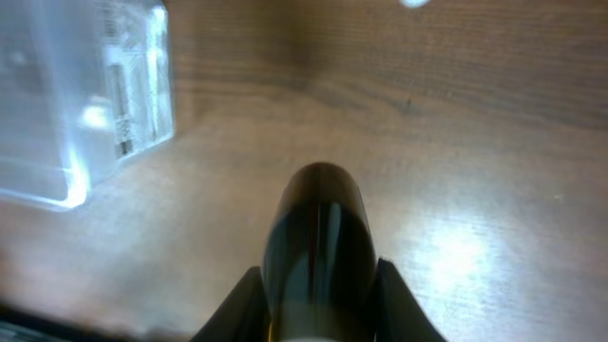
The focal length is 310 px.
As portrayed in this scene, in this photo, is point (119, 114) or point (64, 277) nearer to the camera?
point (119, 114)

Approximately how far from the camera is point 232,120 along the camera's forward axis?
0.778 feet

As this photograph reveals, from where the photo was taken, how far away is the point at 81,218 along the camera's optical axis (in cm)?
32.2

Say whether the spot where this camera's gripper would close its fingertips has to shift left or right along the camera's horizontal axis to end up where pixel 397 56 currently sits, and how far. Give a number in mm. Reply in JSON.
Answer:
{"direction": "right", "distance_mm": 61}

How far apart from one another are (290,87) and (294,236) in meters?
0.15

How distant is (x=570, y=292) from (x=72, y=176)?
331mm

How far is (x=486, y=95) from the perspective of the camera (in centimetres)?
18.9

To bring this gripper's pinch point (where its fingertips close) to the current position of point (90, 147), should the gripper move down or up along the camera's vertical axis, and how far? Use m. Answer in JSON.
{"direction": "up", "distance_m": 0.047}

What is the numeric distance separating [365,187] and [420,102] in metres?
0.07

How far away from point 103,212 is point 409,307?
1.086 feet

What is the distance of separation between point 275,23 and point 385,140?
0.11 metres

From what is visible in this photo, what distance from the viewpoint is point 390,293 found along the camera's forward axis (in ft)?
0.24

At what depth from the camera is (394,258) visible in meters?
0.25

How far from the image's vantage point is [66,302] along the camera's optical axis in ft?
1.26

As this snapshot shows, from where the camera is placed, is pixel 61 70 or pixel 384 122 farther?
pixel 384 122

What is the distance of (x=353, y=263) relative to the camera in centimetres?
7.8

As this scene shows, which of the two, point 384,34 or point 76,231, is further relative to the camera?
point 76,231

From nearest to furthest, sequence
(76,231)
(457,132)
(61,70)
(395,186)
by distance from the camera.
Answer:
(61,70) < (457,132) < (395,186) < (76,231)

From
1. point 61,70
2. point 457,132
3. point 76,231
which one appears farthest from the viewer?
point 76,231

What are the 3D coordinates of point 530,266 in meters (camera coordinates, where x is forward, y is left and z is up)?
(0.220, -0.166, -0.070)

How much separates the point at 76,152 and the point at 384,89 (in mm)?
182

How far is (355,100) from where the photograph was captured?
209 millimetres

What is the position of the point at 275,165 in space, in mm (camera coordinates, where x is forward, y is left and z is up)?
(242, 20, 3)

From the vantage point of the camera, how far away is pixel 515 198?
206mm

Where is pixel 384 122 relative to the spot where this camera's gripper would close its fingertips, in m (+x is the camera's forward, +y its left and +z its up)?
(0.115, -0.057, 0.067)

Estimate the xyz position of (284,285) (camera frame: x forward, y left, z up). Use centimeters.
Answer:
(7.5, 0.4, -2.8)

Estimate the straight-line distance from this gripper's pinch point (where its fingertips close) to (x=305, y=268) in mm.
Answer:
22
